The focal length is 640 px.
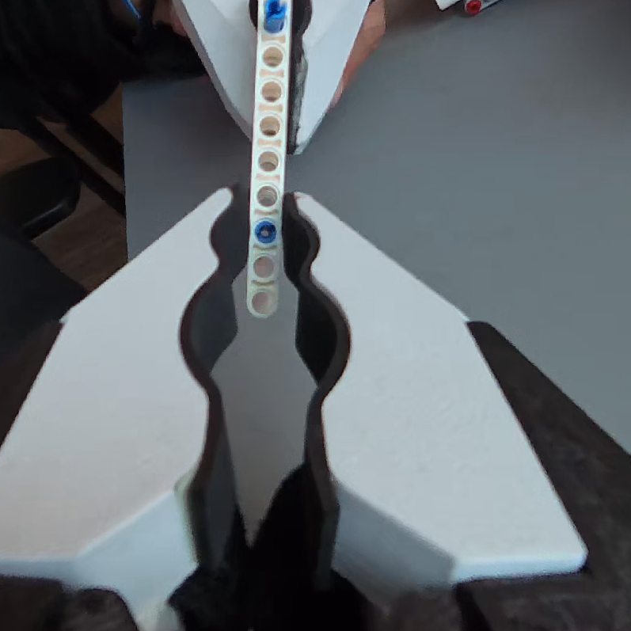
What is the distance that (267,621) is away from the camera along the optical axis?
0.18 metres

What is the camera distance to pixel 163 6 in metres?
0.25

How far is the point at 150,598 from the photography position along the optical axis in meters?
0.07

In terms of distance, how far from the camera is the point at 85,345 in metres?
0.09

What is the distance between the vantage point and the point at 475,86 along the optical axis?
247mm

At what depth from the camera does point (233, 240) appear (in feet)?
0.39
